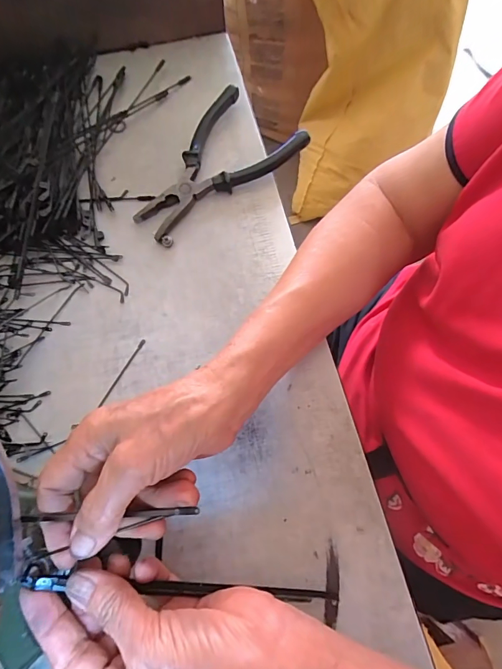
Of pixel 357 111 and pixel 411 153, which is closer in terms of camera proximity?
pixel 411 153

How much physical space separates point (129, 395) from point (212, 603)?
0.16 meters

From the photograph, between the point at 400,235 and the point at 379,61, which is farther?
the point at 379,61

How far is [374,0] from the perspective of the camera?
754 millimetres

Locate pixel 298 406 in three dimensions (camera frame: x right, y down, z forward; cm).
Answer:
(3.8, 5.7, 31.1)

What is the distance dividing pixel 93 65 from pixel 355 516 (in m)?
0.51

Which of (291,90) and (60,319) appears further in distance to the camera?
(291,90)

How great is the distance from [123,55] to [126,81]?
37 mm

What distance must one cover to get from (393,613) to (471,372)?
0.553 feet

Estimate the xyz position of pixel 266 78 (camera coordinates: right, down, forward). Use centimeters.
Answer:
(4.3, -72.2, 111.2)

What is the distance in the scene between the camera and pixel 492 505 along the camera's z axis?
8.67 inches

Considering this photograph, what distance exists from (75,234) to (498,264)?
1.102 feet

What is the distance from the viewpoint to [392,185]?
0.29 meters

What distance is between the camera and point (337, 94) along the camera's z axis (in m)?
1.03

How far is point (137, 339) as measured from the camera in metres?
0.33

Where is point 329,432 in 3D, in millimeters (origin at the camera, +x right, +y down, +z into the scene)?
(61, 76, 304)

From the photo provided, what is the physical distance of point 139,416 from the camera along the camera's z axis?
8.37 inches

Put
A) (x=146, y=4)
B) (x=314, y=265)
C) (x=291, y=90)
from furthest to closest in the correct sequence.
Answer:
1. (x=291, y=90)
2. (x=146, y=4)
3. (x=314, y=265)

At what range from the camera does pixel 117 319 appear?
1.121 ft

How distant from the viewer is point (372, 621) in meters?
0.26

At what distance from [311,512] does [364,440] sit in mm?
104

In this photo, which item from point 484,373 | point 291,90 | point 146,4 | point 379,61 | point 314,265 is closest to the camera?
point 484,373

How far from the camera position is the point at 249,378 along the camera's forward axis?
0.772ft
